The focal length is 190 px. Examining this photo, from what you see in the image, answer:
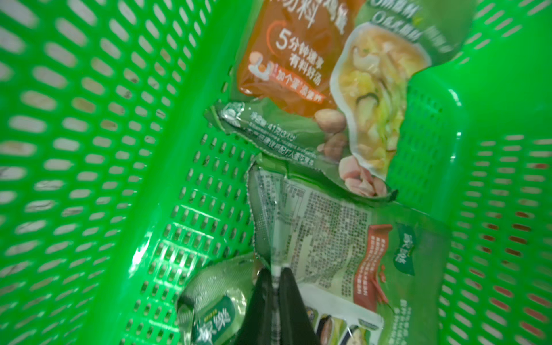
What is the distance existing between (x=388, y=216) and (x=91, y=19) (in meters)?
0.16

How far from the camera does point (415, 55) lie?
112 millimetres

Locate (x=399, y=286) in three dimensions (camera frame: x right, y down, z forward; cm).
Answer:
(7.2, 6.2, 11.0)

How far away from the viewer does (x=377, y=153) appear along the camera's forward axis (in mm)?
109

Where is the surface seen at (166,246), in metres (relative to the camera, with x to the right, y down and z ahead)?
(-0.069, 0.046, 0.123)

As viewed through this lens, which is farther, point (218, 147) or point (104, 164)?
point (218, 147)

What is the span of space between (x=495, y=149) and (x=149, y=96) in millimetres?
219

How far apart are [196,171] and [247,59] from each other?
7.2cm

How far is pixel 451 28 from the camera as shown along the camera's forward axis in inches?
4.26

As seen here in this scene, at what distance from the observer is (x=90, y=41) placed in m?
0.07

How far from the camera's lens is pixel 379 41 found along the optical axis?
0.342 ft

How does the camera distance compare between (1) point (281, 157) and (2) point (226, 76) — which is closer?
(1) point (281, 157)

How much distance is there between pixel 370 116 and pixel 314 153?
0.122 ft

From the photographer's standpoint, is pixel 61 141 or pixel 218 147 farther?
pixel 218 147

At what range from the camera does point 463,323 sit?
119 mm

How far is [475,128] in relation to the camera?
0.14 metres

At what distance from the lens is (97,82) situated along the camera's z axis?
74mm
